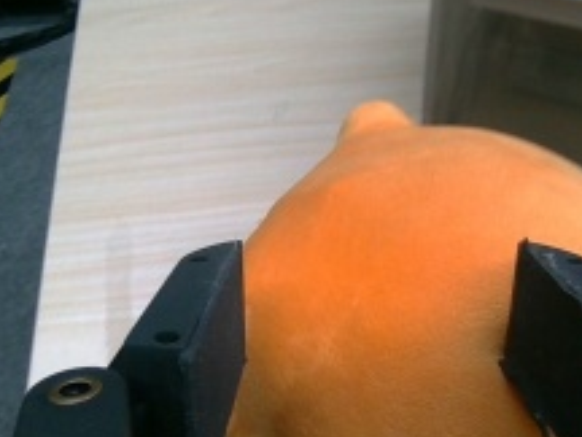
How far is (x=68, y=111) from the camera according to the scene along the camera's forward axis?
0.32 meters

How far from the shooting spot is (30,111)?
4.502ft

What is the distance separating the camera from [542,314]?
8.4 cm

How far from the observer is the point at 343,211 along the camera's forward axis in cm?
13.1

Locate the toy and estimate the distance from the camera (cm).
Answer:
(432, 341), 9.8 cm

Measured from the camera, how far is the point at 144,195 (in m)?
0.28

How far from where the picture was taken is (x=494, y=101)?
0.25 meters

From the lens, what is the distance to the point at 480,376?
9.4cm

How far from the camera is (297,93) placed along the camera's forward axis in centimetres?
32.7

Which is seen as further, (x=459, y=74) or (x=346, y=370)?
(x=459, y=74)

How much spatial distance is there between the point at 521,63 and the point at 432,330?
16.8 cm

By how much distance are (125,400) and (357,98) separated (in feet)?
0.91

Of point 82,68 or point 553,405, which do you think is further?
point 82,68

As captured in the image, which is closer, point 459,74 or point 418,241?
point 418,241

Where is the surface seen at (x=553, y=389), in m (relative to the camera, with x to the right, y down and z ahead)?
(0.038, 0.025, 0.081)

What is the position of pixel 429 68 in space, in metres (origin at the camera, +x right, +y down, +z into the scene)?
(0.062, -0.067, 0.263)

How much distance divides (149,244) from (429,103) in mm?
144

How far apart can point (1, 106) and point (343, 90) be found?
4.183 ft
